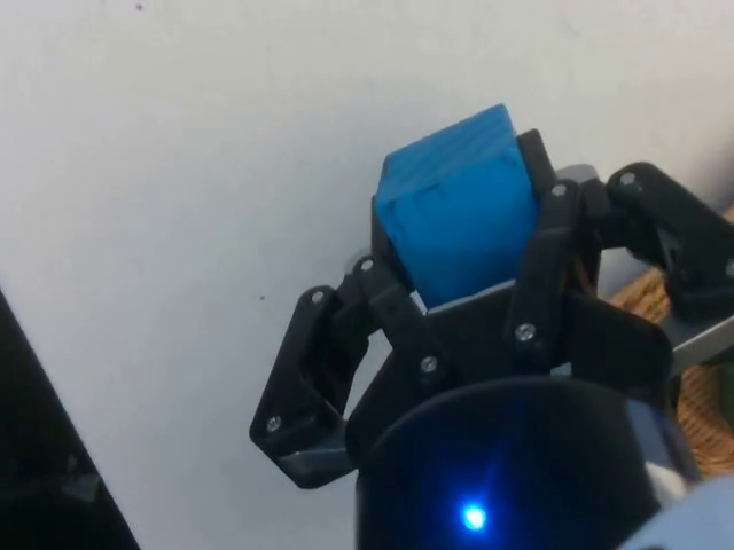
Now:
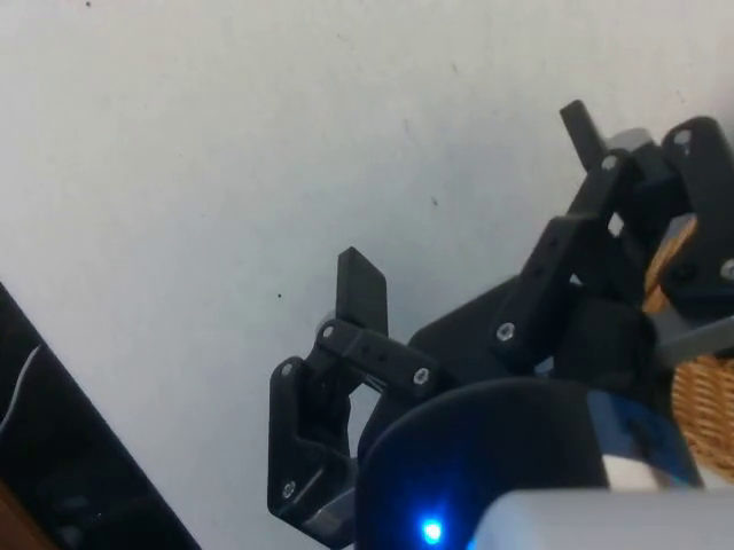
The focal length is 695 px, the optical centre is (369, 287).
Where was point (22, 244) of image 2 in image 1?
[12, 217]
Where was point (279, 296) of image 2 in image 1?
[261, 298]
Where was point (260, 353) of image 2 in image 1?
[232, 349]
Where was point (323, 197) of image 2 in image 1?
[321, 215]
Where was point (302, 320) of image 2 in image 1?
[278, 323]
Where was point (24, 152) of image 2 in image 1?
[36, 131]
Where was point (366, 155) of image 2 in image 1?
[367, 184]
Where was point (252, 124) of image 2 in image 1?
[268, 141]
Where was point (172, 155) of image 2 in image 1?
[186, 156]
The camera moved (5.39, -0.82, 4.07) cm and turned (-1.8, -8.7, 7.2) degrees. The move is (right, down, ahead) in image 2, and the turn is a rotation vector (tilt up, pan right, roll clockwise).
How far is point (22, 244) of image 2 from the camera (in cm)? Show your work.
Same point in image 1: (12, 217)
Lens distortion: small
With the camera's turn undone = (12, 217) rotated by (1.8, 8.7, -7.2) degrees = (129, 236)
Shift in x = 129 - 22 = 107 px
Pixels from centre = 129 - 369 = -240 px
Depth = (focal length · move right - pixels from centre · move ahead) / shift = (695 · 5.39 - (-240) · 4.07) / 107 = (3746.05 - (-976.8)) / 107 = 4722.85 / 107 = 44.1 cm
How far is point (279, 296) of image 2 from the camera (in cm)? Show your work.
Same point in image 1: (261, 298)
Lens distortion: small
With the camera's turn undone = (261, 298) rotated by (1.8, 8.7, -7.2) degrees = (368, 283)
Shift in x = 368 - 279 = 89 px
Pixels from centre = 368 - 369 = -1 px
Depth = (focal length · move right - pixels from centre · move ahead) / shift = (695 · 5.39 - (-1) · 4.07) / 89 = (3746.05 - (-4.07)) / 89 = 3750.12 / 89 = 42.1 cm
